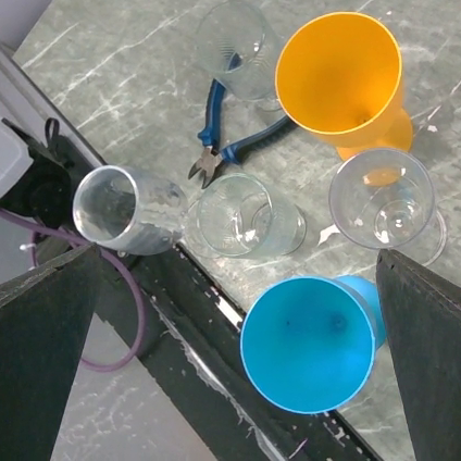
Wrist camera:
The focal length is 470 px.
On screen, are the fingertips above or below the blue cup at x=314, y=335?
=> Above.
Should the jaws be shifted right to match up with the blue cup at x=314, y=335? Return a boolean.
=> True
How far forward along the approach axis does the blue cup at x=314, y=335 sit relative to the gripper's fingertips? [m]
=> 0.077 meters.
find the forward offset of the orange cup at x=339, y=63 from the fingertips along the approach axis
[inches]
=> 8.9 inches.
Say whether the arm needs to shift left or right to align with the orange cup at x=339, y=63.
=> Right.
